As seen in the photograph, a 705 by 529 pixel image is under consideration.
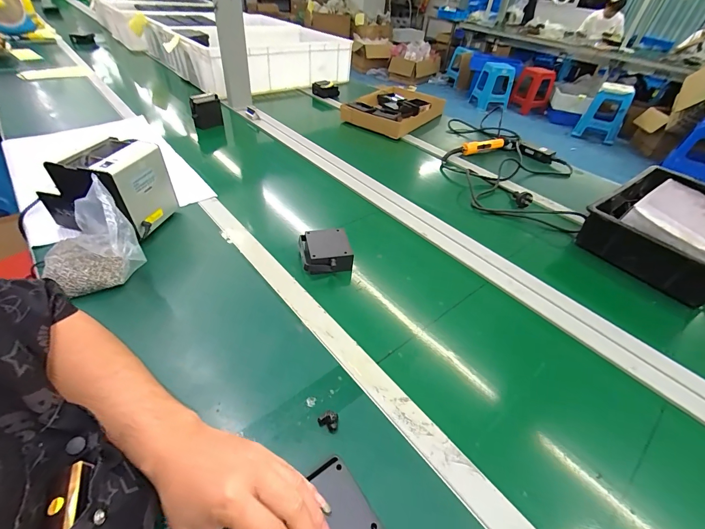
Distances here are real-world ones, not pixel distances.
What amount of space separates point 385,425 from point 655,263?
2.059 feet

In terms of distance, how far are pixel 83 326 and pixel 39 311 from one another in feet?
0.151

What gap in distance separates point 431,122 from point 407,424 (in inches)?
46.93

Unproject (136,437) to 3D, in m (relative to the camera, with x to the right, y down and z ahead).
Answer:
(-0.200, 0.160, 0.298)

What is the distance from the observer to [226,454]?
290 millimetres

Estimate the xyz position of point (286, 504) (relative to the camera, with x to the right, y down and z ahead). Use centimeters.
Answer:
(-5.5, 19.9, 26.7)

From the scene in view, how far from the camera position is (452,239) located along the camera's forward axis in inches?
27.65

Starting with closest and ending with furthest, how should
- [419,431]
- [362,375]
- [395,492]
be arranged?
[395,492]
[419,431]
[362,375]

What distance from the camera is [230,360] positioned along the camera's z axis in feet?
1.542

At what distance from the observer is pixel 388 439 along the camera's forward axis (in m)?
0.397

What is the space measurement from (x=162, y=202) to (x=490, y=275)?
2.221ft

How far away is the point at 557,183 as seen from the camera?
101.2 centimetres

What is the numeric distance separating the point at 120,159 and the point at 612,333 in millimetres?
886

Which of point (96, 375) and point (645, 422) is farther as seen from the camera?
point (645, 422)

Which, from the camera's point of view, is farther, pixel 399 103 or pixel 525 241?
pixel 399 103

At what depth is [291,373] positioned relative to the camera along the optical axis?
0.451 m

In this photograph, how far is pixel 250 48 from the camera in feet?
4.150

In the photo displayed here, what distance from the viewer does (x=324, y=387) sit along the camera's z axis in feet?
1.426

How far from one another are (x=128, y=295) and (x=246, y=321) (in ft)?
0.670

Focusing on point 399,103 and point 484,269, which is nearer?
point 484,269

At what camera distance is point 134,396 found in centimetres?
31.8

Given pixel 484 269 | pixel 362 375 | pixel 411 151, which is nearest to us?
pixel 362 375

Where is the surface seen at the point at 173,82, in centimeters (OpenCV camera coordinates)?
(-87.6, -89.4, 157.7)
